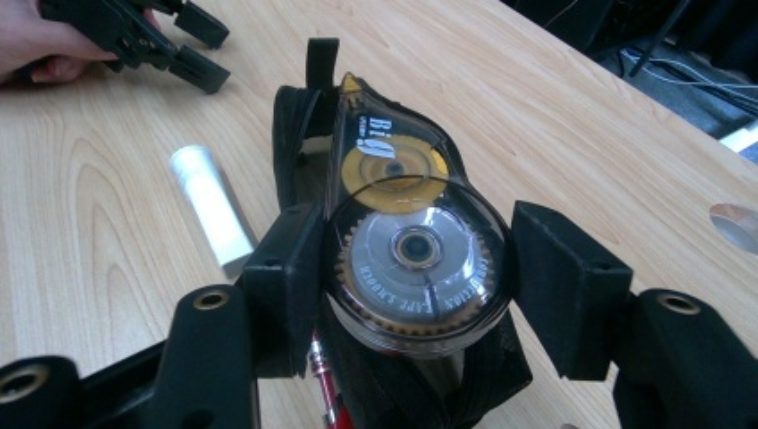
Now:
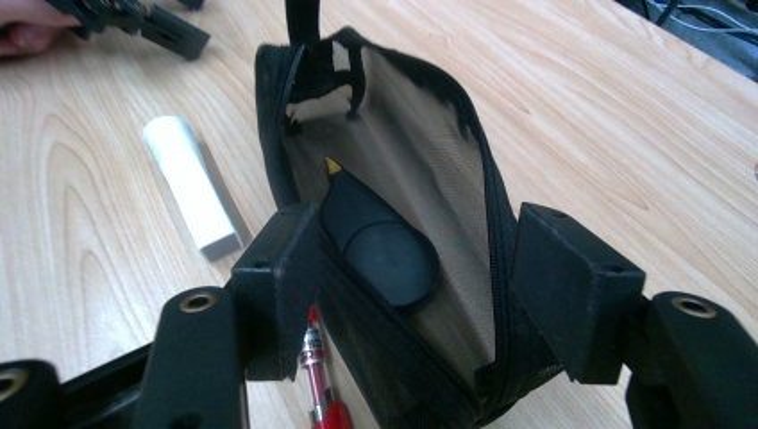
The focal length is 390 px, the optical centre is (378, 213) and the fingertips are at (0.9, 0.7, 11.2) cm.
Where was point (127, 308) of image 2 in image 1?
[151, 319]
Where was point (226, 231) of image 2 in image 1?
[244, 251]
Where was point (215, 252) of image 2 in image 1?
[233, 270]
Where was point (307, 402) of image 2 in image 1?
[317, 407]
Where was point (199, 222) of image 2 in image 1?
[219, 241]
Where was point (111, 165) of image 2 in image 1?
[136, 187]
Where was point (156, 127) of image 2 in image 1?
[182, 156]
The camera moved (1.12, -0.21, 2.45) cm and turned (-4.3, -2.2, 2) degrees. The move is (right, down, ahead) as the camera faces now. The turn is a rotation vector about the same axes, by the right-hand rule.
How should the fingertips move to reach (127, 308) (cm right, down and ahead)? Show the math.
Same point in image 1: (151, 319)
Lens distortion: small
Corrected for the turn = (151, 319) rotated by (4.3, 2.2, -2) degrees = (178, 294)
Shift in x = 178 − 127 = 51 px
Pixels from centre = 178 − 378 = -200 px
Depth = (focal length × move right − pixels from centre × move ahead) ÷ shift = (390 × 1.12 − (-200) × 2.45) ÷ 51 = (436.8 − (-490)) ÷ 51 = 926.8 ÷ 51 = 18.2 cm
Right of the camera = (x − centre x) × depth ÷ focal length = (127 − 378) × 18.2 ÷ 390 = -11.7 cm
Down from the camera = (y − centre y) × depth ÷ focal length = (308 − 213) × 18.2 ÷ 390 = 4.4 cm
From the fingertips = (right, down, depth) − fingertips = (-11.7, 4.4, 18.2) − (0.9, 0.7, 11.2) = (-12.6, 3.7, 7.0) cm
Between the fingers? no
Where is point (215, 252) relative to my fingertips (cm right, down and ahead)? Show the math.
Same point in image 1: (233, 270)
Lens distortion: small
Corrected for the turn = (233, 270) rotated by (4.3, 2.2, -2) degrees = (252, 244)
Shift in x = 252 − 215 = 37 px
Pixels from centre = 252 − 378 = -126 px
Depth = (focal length × move right − pixels from centre × move ahead) ÷ shift = (390 × 1.12 − (-126) × 2.45) ÷ 37 = (436.8 − (-308.7)) ÷ 37 = 745.5 ÷ 37 = 20.1 cm
Right of the camera = (x − centre x) × depth ÷ focal length = (215 − 378) × 20.1 ÷ 390 = -8.4 cm
Down from the camera = (y − centre y) × depth ÷ focal length = (252 − 213) × 20.1 ÷ 390 = 2.0 cm
From the fingertips = (right, down, depth) − fingertips = (-8.4, 2.0, 20.1) − (0.9, 0.7, 11.2) = (-9.3, 1.3, 8.9) cm
Between the fingers? no
